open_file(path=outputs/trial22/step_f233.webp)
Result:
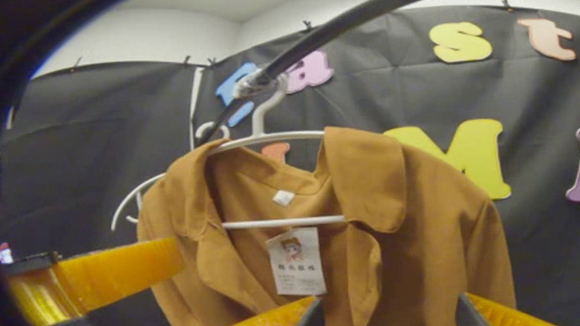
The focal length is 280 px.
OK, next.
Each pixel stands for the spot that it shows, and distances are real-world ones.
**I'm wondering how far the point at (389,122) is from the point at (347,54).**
38.5 centimetres

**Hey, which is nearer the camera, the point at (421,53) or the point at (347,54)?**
the point at (421,53)

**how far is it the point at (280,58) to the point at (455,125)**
70.2 centimetres

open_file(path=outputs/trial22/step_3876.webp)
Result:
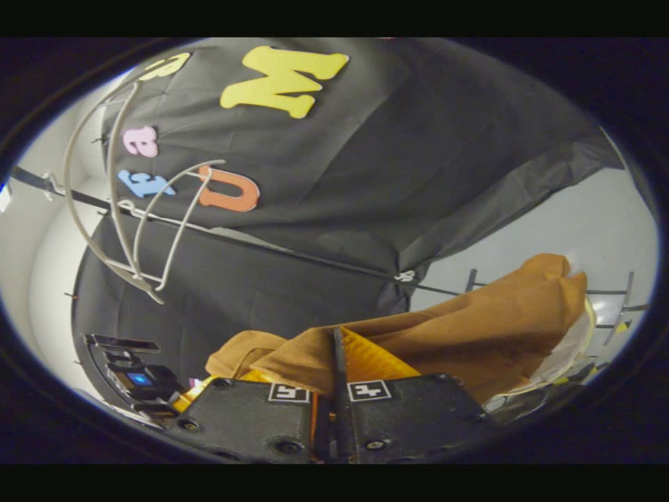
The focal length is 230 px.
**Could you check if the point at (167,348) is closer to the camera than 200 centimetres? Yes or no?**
yes

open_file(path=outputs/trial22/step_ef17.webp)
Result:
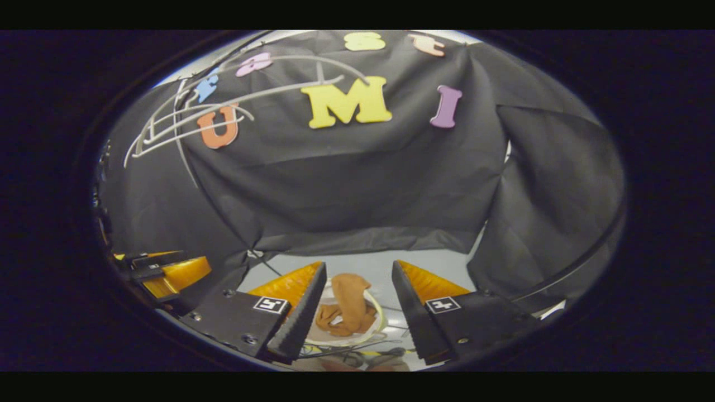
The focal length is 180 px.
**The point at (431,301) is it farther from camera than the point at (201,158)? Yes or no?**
no

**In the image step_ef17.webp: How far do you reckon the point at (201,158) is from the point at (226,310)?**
89.9 centimetres

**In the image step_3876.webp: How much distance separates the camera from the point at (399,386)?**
7.1 centimetres

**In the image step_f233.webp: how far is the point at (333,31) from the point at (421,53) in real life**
81.9 centimetres

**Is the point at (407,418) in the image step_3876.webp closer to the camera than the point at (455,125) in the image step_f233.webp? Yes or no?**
yes

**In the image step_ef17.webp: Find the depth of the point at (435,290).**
9.9 centimetres

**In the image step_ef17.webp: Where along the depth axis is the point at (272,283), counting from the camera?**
11.0 centimetres

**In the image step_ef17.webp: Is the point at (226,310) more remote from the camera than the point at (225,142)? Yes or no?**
no

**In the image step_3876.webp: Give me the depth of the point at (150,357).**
93.4 centimetres

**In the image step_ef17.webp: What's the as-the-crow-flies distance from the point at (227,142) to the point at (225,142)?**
0.9 centimetres

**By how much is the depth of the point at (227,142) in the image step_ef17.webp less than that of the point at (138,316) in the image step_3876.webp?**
39.2 centimetres

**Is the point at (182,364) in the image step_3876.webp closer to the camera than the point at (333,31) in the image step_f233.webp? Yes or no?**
no

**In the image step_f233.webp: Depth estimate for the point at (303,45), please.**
23.2 centimetres

